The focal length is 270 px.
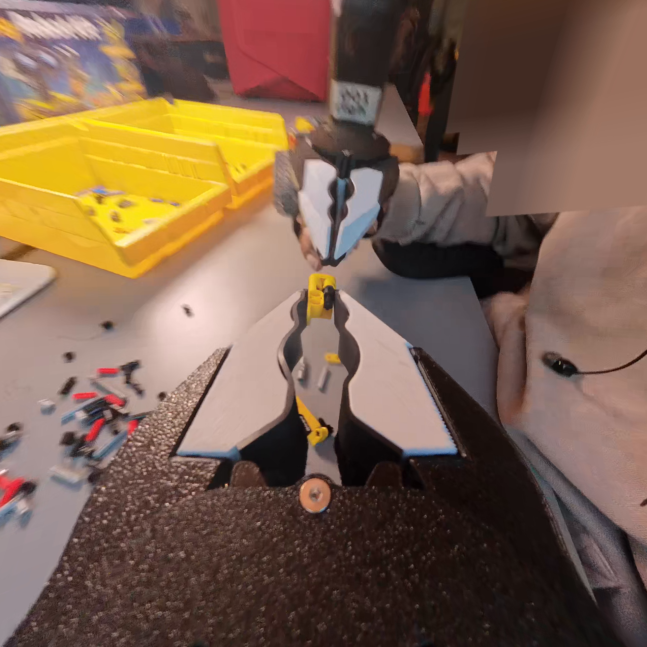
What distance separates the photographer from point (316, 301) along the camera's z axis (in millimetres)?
139

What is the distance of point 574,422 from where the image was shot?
181 millimetres

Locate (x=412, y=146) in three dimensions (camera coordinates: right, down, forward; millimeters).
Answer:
(191, -379, 580)

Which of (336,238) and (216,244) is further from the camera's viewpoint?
(216,244)

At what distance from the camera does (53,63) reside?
1.407 ft

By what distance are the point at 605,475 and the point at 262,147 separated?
2.205 feet

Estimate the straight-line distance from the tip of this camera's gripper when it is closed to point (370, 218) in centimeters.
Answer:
8.2

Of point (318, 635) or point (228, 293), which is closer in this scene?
point (318, 635)

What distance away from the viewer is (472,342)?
11.22 inches

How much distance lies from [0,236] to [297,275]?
1.390 ft

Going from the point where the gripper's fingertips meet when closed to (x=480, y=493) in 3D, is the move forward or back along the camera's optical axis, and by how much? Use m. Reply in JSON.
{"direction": "back", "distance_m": 0.096}

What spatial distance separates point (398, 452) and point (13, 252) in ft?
1.746

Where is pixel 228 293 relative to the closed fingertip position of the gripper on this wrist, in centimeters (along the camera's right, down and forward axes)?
(-11.2, -2.2, 17.0)

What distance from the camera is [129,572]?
1.67 inches

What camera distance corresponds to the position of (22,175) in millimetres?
404

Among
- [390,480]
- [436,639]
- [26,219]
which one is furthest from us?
[26,219]

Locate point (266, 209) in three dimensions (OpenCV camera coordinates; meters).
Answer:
(-0.101, -0.200, 0.476)

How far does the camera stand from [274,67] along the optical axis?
802mm

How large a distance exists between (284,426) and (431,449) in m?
0.036

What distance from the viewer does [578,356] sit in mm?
199

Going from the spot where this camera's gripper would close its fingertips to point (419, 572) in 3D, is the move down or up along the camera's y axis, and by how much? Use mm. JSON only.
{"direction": "down", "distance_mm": 54}

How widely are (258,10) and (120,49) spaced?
0.470 m

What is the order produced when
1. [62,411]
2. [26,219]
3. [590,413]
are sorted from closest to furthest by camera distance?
[590,413], [62,411], [26,219]

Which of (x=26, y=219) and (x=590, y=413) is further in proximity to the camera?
(x=26, y=219)

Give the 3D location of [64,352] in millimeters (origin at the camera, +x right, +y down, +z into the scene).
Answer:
(-242, 27, 253)

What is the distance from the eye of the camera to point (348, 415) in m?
0.074

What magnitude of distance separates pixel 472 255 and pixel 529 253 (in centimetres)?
8.2
